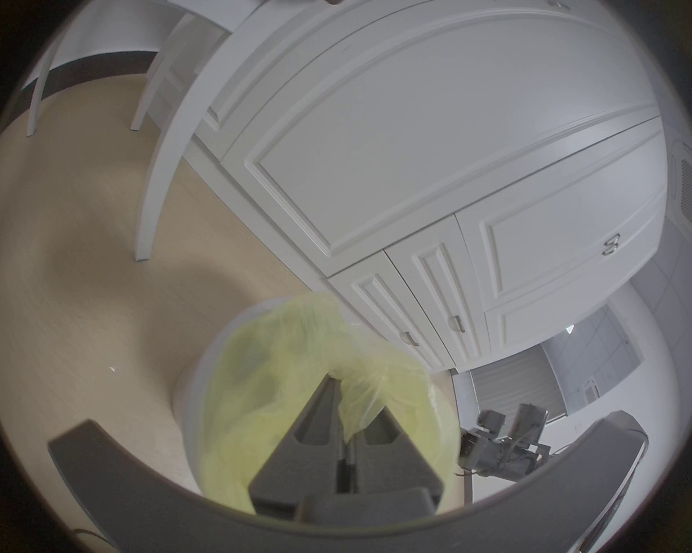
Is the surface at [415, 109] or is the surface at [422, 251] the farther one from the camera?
surface at [422, 251]

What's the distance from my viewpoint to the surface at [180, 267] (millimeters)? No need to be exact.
280

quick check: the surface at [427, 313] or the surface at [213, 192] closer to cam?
surface at [213, 192]

